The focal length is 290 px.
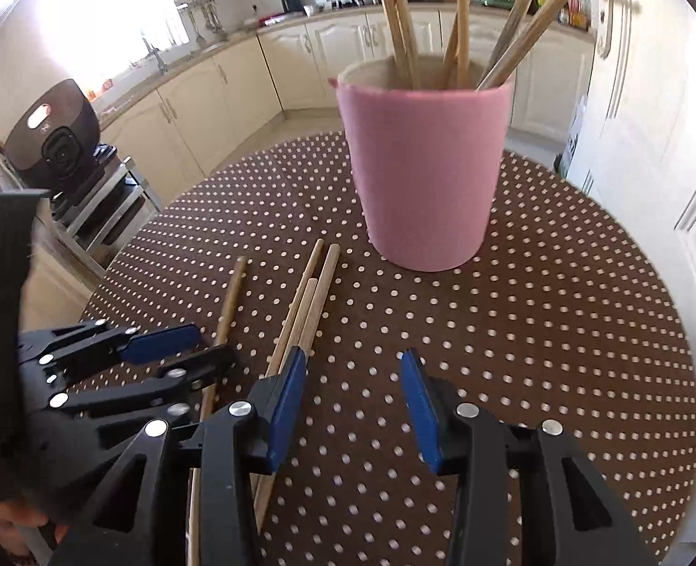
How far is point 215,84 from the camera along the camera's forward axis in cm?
127.5

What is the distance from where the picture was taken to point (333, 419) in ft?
0.445

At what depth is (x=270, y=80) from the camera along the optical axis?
162.6 centimetres

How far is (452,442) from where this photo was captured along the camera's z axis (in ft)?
0.220

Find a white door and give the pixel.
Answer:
(646, 116)

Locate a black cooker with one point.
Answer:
(54, 138)

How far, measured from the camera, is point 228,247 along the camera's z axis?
8.63 inches

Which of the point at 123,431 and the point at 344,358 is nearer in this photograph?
the point at 123,431

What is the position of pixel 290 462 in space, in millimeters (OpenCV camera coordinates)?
(-29, 91, 126)

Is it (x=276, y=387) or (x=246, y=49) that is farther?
(x=246, y=49)

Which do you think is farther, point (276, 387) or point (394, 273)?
point (394, 273)

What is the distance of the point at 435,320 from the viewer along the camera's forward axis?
6.08 inches

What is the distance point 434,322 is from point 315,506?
11.6 centimetres

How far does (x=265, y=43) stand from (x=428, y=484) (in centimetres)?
218.3

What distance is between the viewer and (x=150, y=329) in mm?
190

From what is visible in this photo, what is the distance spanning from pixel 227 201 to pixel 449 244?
0.209 m

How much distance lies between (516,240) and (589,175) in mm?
545

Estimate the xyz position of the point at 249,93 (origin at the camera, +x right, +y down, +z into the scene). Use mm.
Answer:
(-642, -1223, 1522)

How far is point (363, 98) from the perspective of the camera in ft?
0.320
